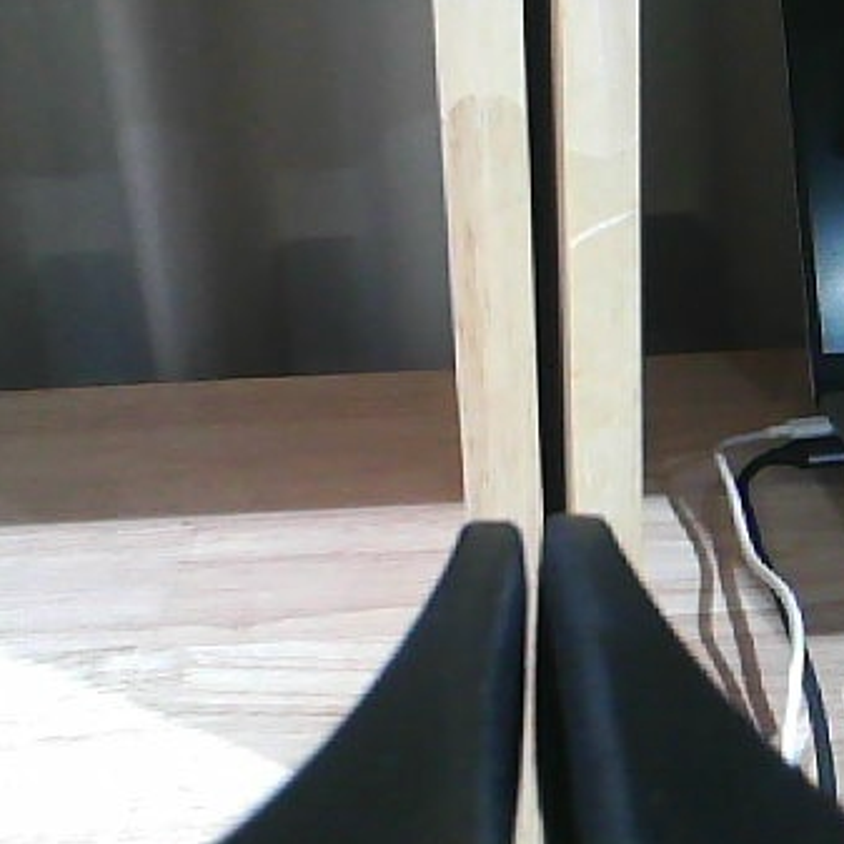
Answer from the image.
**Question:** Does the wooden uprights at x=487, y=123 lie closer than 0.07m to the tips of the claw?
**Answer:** no

